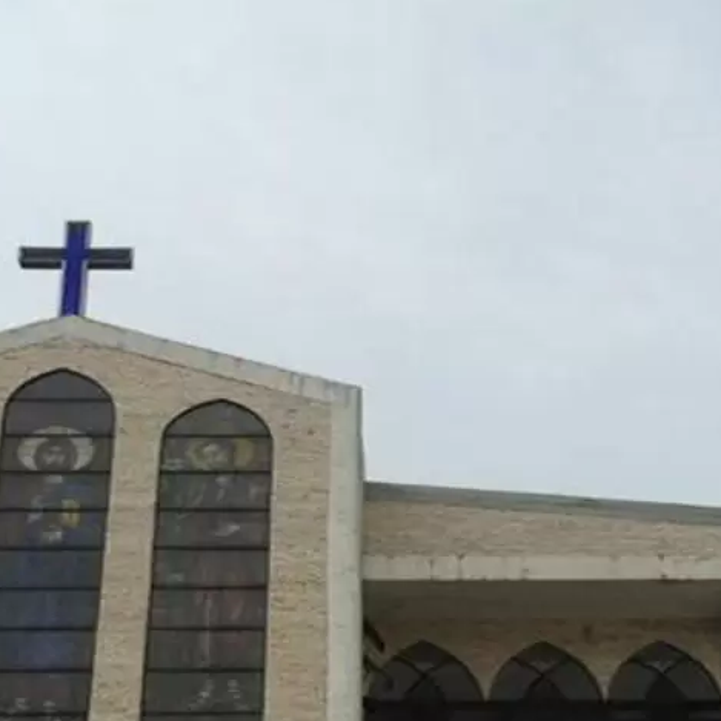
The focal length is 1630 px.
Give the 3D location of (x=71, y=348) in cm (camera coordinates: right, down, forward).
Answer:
(-369, -16, 2104)

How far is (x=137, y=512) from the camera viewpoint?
1982 centimetres

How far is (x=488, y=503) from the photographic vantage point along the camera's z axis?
21.7 metres

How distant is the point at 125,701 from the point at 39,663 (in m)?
1.16

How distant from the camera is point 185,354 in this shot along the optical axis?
2099 cm

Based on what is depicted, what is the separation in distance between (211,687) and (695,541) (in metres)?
6.87

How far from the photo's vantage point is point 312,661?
18.7 metres

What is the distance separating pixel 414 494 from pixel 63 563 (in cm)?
482

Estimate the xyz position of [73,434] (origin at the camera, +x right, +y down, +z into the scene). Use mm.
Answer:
(-3569, 918, 20465)

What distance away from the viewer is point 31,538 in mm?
19693

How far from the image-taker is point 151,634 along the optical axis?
19036 millimetres

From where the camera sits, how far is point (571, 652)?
20.8 metres

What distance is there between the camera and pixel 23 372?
68.5ft

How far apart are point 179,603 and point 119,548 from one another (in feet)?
3.30

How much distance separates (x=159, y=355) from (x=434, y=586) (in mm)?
4571

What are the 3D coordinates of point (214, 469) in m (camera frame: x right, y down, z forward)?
(-1.80, 1.35, 20.24)

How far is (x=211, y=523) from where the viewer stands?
19845 millimetres

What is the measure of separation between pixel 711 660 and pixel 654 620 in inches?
34.4
